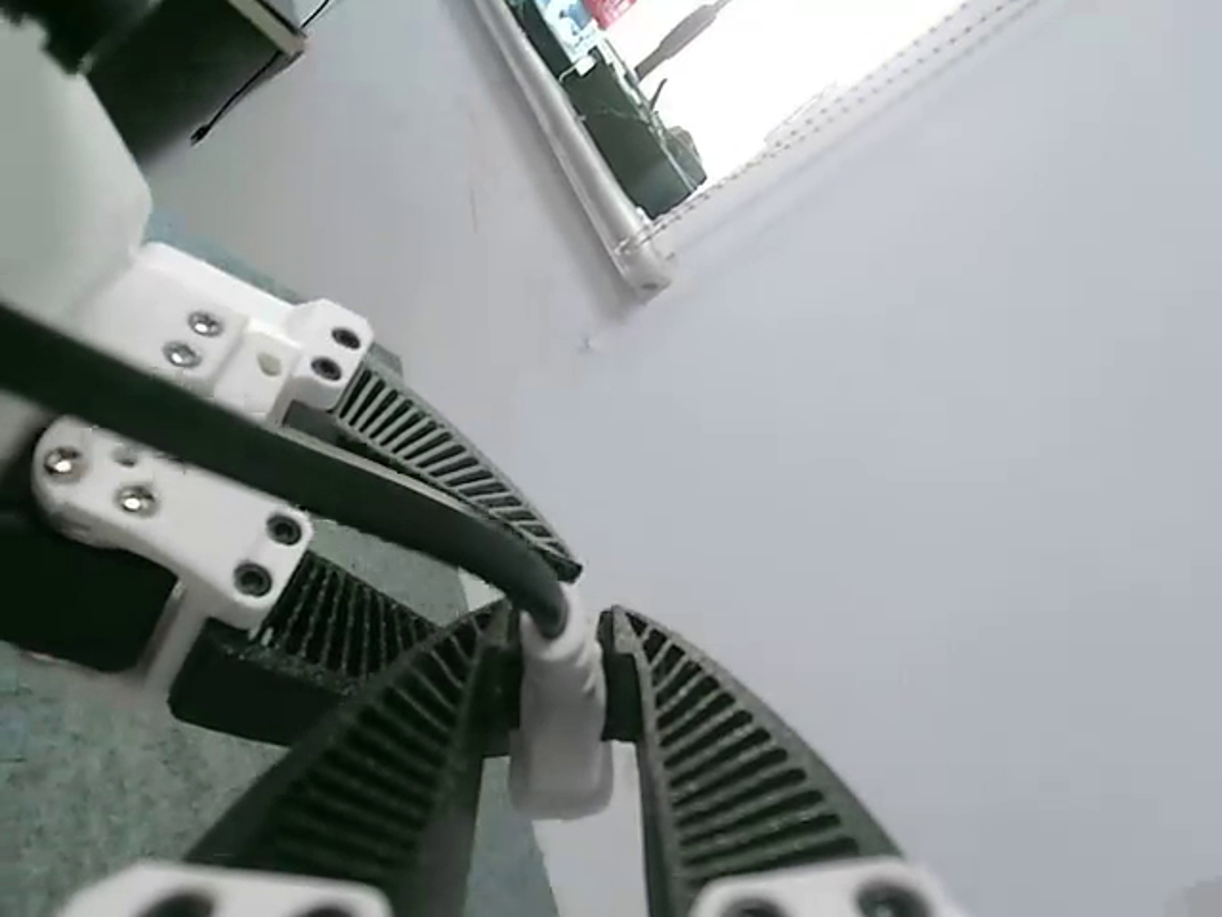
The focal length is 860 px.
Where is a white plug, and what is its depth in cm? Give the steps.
Location: (562, 717)
Endpoints: (522, 703), (606, 703)
Size in pixels = 606 - 522 = 84 px
Actual size ≈ 1.1 cm
Distance = focal length · actual size / size in pixels = 860 · 1.1 / 84 = 11.3 cm
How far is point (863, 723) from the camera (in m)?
0.51
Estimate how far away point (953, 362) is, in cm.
55.5
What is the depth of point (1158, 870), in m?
0.42
